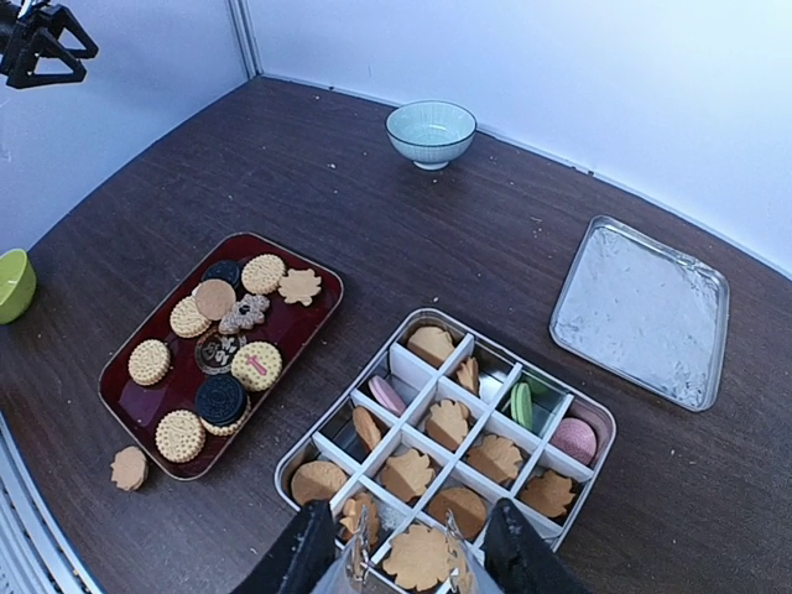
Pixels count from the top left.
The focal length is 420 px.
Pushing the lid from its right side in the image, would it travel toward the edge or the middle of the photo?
the middle
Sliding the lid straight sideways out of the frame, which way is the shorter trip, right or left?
right
